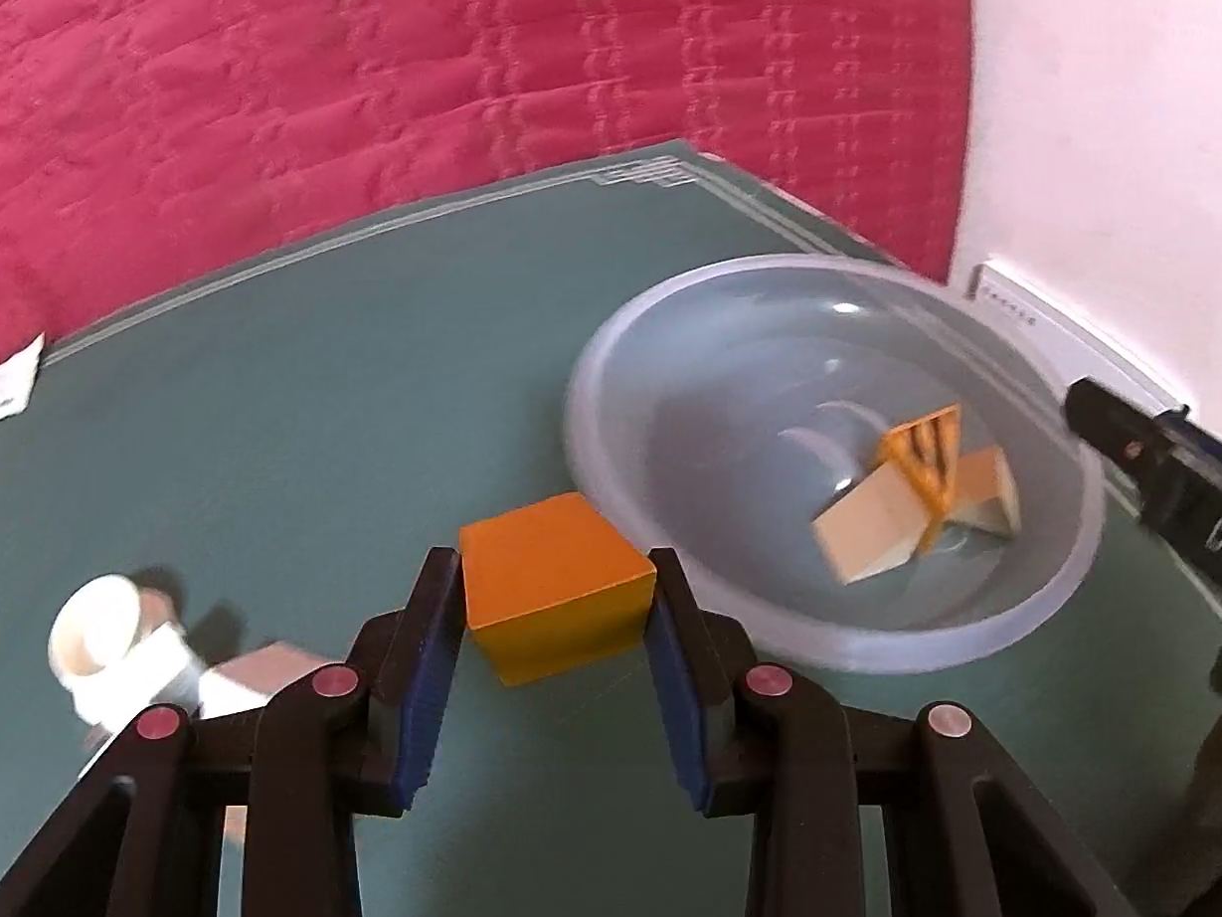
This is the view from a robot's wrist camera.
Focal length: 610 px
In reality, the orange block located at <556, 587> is 0.032 metres wide.
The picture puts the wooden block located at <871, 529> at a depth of 0.193 metres.
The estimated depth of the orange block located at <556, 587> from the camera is 0.099 metres.
